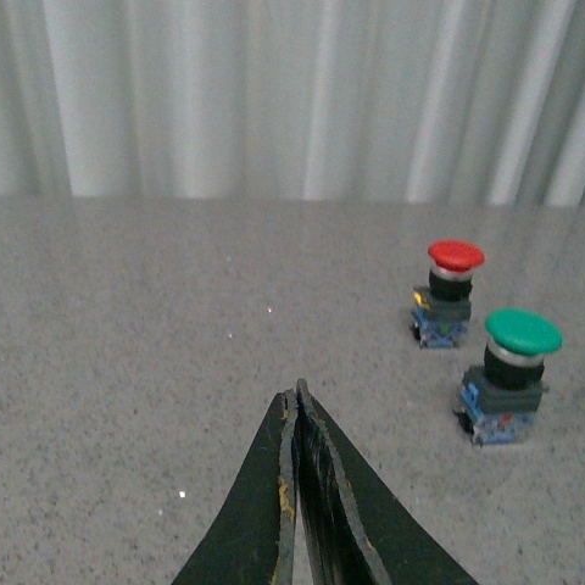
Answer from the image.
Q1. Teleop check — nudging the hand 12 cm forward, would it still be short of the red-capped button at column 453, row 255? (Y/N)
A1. Y.

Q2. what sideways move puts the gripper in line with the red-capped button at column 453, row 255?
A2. 13.8 cm right.

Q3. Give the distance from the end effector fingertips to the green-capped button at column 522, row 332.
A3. 21.2 cm.

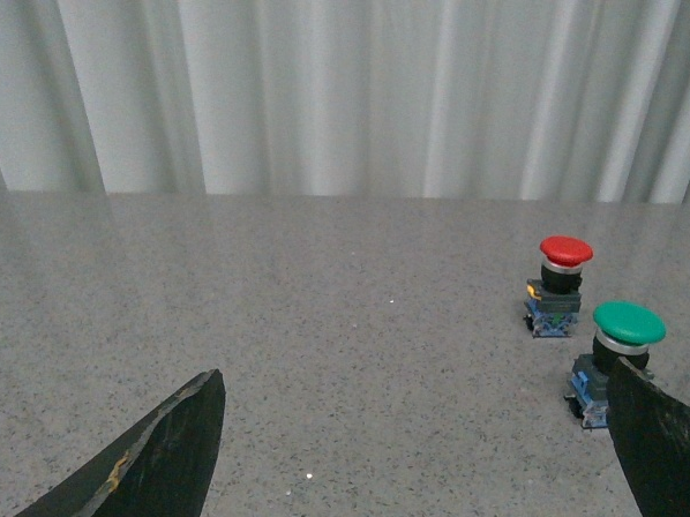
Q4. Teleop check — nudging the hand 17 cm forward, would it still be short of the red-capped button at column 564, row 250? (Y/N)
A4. Y.

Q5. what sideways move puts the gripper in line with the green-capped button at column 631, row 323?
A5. 14.4 cm right.

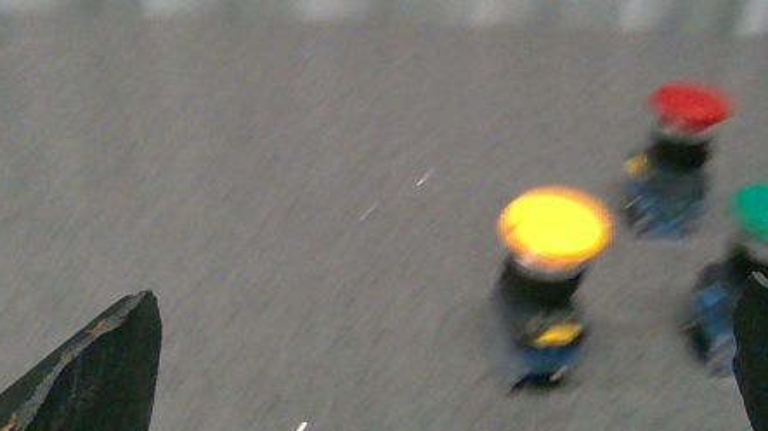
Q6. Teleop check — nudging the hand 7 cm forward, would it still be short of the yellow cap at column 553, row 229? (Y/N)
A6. Y.

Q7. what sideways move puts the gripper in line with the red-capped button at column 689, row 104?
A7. 14.8 cm right.

